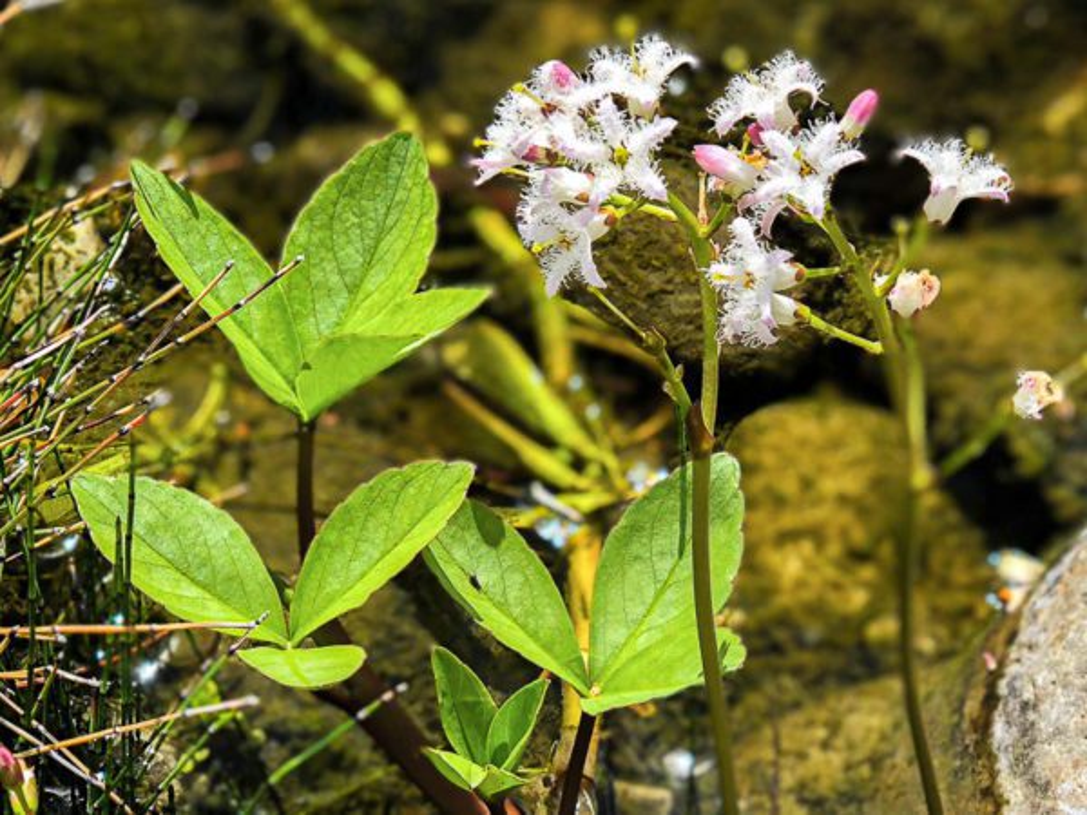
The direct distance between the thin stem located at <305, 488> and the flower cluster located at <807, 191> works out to 0.15 m.
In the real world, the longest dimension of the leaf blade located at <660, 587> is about 0.06 m.
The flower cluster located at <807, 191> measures 0.06 m across.
